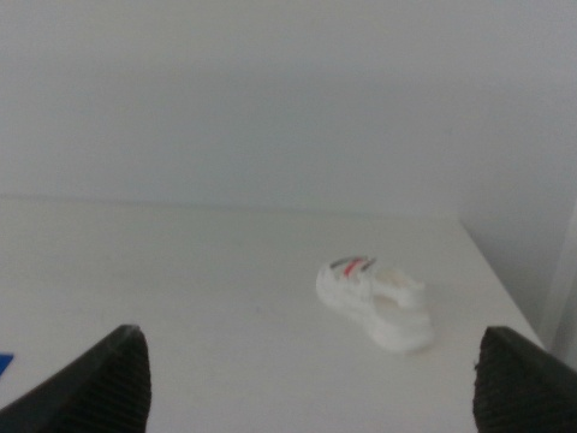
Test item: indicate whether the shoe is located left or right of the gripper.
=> right
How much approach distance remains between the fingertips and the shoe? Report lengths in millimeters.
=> 287
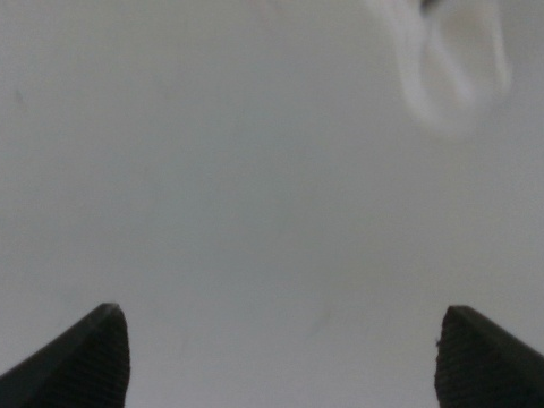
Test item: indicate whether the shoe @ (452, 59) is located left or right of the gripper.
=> right
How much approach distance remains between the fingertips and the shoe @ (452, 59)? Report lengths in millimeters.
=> 188
